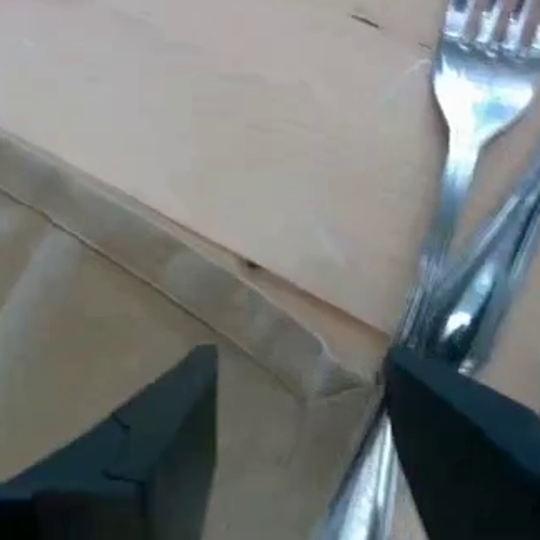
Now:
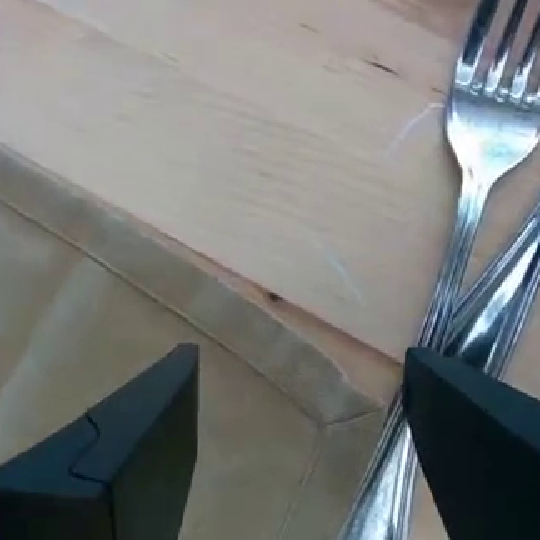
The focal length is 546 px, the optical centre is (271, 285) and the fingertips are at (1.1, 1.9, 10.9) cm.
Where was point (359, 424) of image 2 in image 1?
[342, 400]
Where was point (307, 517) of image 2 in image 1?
[290, 494]
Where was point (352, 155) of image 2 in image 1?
[337, 116]
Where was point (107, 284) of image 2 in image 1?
[80, 257]
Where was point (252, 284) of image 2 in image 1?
[228, 251]
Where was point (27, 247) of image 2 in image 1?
out of view
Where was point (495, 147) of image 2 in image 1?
[486, 107]
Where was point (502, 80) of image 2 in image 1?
[494, 33]
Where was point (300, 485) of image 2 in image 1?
[283, 462]
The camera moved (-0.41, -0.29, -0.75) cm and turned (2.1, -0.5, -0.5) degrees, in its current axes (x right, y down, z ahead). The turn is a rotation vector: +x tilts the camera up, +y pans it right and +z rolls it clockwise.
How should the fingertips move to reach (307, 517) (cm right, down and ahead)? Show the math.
In image 1: (290, 494)
Lens distortion: small
With the camera's turn undone = (290, 494) rotated by (-2.1, 0.5, 0.5) degrees = (293, 518)
Parallax in x = 293 - 307 = -14 px
Pixels from centre = 293 - 271 = 22 px
Depth = (focal length · move right - pixels from centre · move ahead) / parallax = (546 · (-0.41) - 22 · (-0.75)) / (-14) = (-223.86 - (-16.5)) / (-14) = -207.36 / (-14) = 14.8 cm
Right of the camera = (x - centre x) · depth / focal length = (307 - 271) · 14.8 / 546 = 1.0 cm
Down from the camera = (y - centre y) · depth / focal length = (517 - 285) · 14.8 / 546 = 6.3 cm
From the fingertips = (right, down, depth) - fingertips = (1.0, 6.3, 14.8) - (1.1, 1.9, 10.9) = (-0.1, 4.4, 3.9) cm
Would closing now pinch that exact spot? no
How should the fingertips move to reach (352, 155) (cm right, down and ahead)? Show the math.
In image 1: (337, 116)
Lens distortion: small
With the camera's turn undone = (337, 116) rotated by (-2.1, 0.5, 0.5) degrees = (342, 138)
Parallax in y = 138 - 155 = -17 px
Pixels from centre = 138 - 285 = -147 px
Depth = (focal length · move down - pixels from centre · move ahead) / parallax = (546 · (-0.29) - (-147) · (-0.75)) / (-17) = (-158.34 - 110.25) / (-17) = -268.59 / (-17) = 15.8 cm
Right of the camera = (x - centre x) · depth / focal length = (352 - 271) · 15.8 / 546 = 2.3 cm
Down from the camera = (y - centre y) · depth / focal length = (155 - 285) · 15.8 / 546 = -3.8 cm
From the fingertips = (right, down, depth) - fingertips = (2.3, -3.8, 15.8) - (1.1, 1.9, 10.9) = (1.2, -5.7, 4.9) cm
Would closing now pinch that exact spot? no
